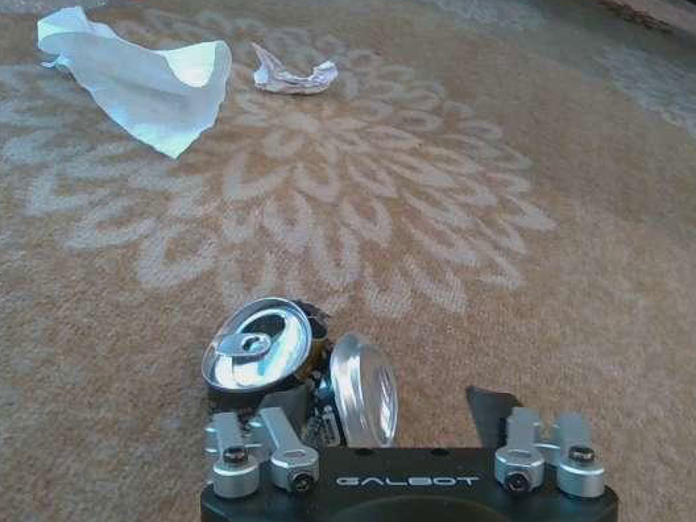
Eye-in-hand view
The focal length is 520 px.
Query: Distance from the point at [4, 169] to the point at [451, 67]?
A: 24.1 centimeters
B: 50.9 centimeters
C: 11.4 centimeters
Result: B
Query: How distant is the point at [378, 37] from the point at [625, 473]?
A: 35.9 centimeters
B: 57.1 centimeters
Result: B
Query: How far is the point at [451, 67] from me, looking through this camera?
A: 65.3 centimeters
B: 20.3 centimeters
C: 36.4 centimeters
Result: A
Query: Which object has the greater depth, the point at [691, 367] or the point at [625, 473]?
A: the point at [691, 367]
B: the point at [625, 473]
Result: A
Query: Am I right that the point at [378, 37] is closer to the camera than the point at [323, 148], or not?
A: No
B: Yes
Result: A
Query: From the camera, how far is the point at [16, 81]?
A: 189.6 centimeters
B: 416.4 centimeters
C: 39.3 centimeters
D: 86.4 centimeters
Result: C
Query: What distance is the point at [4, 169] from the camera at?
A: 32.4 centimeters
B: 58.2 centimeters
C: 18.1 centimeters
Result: A
